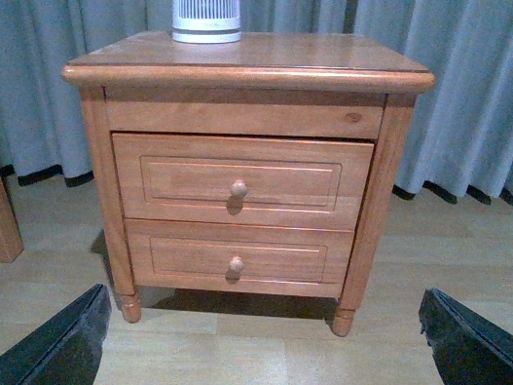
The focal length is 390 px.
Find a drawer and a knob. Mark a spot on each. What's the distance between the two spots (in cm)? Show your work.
Drawer: at (175, 177), depth ≈ 55.6 cm
Knob: at (236, 265), depth ≈ 61.7 cm
Offset across the image ≈ 15.8 cm
Depth offset = 61.7 - 55.6 = 6.1 cm
Total distance = sqrt(offset across the image^2 + depth offset^2) = sqrt(15.8^2 + 6.1^2) = 16.9 cm
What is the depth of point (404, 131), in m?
0.49
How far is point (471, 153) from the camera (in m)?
1.07
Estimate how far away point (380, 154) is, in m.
0.51
